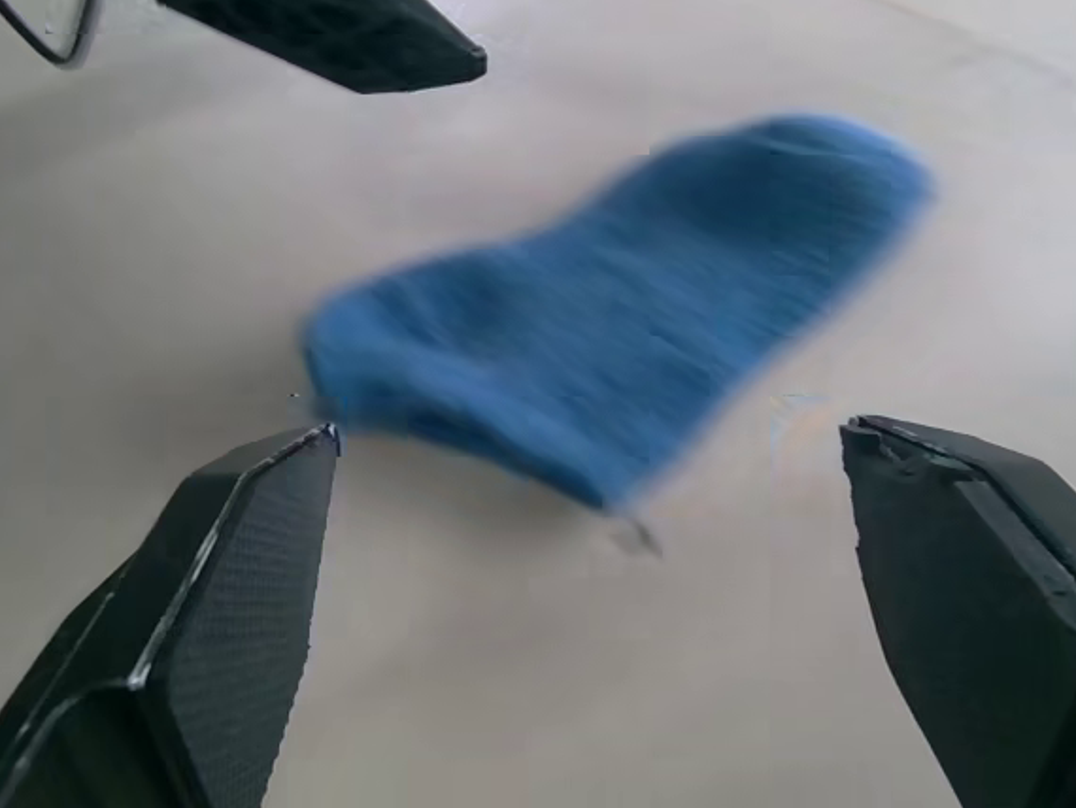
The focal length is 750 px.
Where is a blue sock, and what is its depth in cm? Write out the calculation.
Location: (569, 352)
Opposite edges: (402, 434), (920, 204)
Size in pixels = sqrt((920 - 402)^2 + (434 - 204)^2) = 567 px
True size: about 15.4 cm
Distance from the camera = focal length * true size / size in pixels = 750 * 15.4 / 567 = 20.4 cm
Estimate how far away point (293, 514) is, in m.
0.09
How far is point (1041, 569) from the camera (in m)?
0.06
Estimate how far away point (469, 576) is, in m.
0.15
